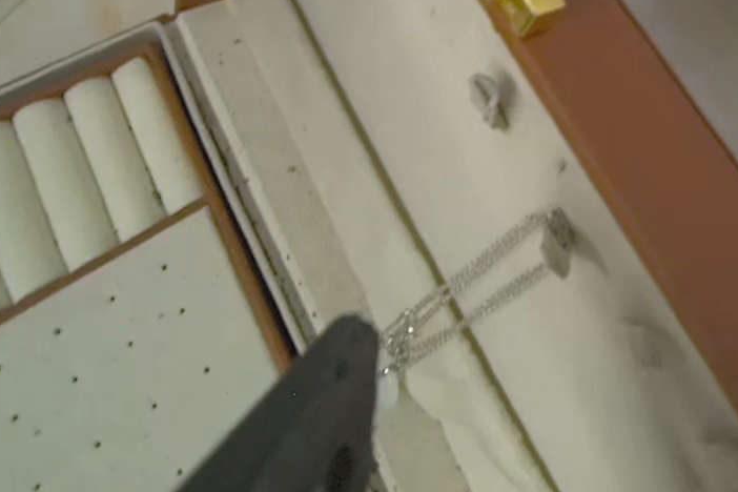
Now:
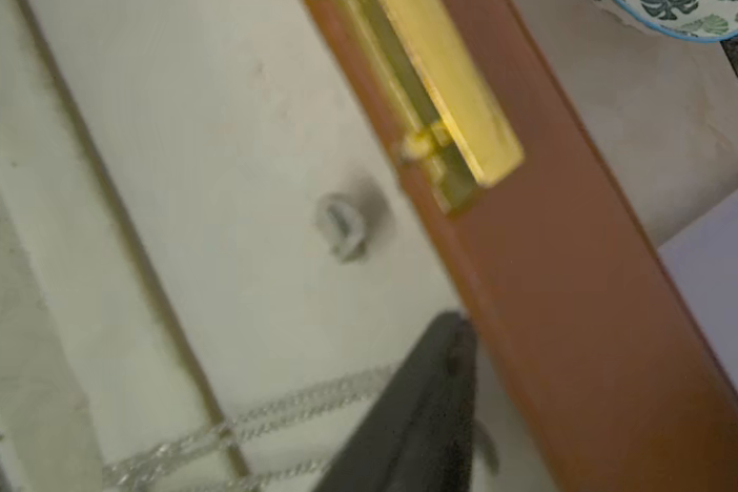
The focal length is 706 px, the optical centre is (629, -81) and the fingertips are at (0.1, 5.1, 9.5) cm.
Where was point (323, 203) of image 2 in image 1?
[471, 81]
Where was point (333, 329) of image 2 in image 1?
[499, 189]
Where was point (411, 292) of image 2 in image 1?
[542, 147]
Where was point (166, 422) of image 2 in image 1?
[411, 293]
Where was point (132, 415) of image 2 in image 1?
[390, 293]
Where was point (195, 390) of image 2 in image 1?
[426, 265]
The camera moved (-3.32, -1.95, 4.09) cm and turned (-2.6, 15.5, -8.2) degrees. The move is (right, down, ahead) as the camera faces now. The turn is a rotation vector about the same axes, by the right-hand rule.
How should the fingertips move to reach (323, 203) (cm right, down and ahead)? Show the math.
In image 1: (471, 81)
Lens distortion: small
Corrected for the turn = (471, 81) rotated by (2.6, -15.5, 8.2) degrees = (232, 22)
Shift in y = 22 - 203 = -181 px
Pixels from centre = 22 - (-81) = 103 px
Depth = (focal length * move down - pixels from centre * move ahead) / shift = (706 * (-1.95) - 103 * 4.09) / (-181) = (-1376.7 - 421.27) / (-181) = -1797.97 / (-181) = 9.9 cm
Right of the camera: about -4.3 cm
Down from the camera: about 3.7 cm
Offset = (right, down, depth) - fingertips = (-4.3, 3.7, 9.9) - (0.1, 5.1, 9.5) = (-4.4, -1.4, 0.4) cm
Between the fingers? maybe
